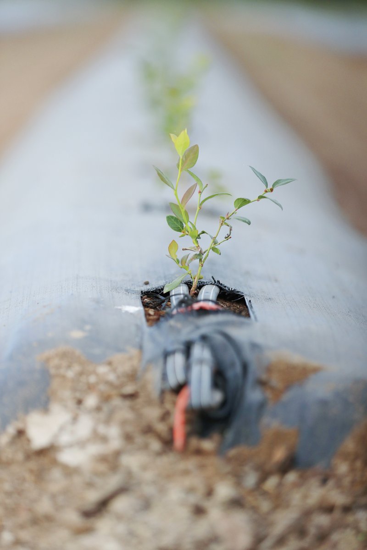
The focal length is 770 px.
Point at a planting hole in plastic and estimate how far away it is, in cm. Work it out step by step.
Pixel: (223, 299)
Edge pixels: (142, 303), (250, 300)
Span in pixels = √((250 - 142)² + (303 - 300)²) = 108 px
Actual span ≈ 10.2 cm
Distance = focal length × actual span / span in pixels = 770 × 10.2 / 108 = 72.7 cm
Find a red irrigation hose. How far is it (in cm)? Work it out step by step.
Pixel: (180, 419)
Edge pixels: (178, 451), (184, 385)
Span in pixels = √((184 - 178)² + (451 - 385)²) = 66 px
Actual span ≈ 5.2 cm
Distance = focal length × actual span / span in pixels = 770 × 5.2 / 66 = 60.7 cm
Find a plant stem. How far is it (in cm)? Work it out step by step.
Pixel: (212, 244)
Edge pixels: (190, 294), (264, 191)
Span in pixels = √((264 - 190)² + (294 - 191)²) = 127 px
Actual span ≈ 11.9 cm
Distance = focal length × actual span / span in pixels = 770 × 11.9 / 127 = 72.1 cm
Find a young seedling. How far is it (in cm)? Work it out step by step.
Pixel: (192, 225)
Edge pixels: (185, 129), (190, 293)
Span in pixels = √((190 - 185)² + (293 - 129)²) = 164 px
Actual span ≈ 14.7 cm
Distance = focal length × actual span / span in pixels = 770 × 14.7 / 164 = 69.0 cm
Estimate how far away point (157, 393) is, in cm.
63.1
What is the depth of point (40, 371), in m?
0.647
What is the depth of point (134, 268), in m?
0.788
